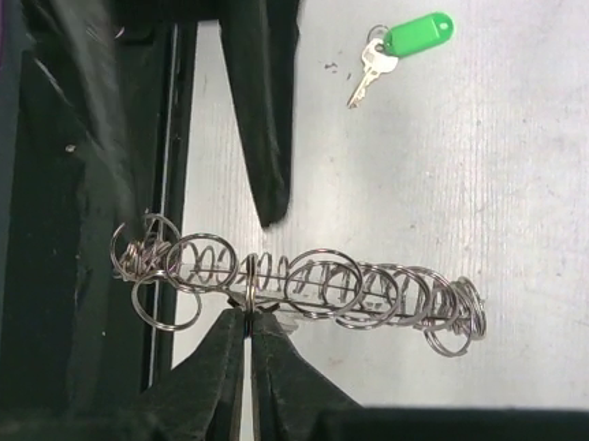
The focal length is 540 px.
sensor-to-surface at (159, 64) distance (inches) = 17
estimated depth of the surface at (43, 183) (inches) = 18
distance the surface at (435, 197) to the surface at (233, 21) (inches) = 11
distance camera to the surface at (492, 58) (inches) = 15
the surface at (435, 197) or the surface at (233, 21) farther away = surface at (435, 197)
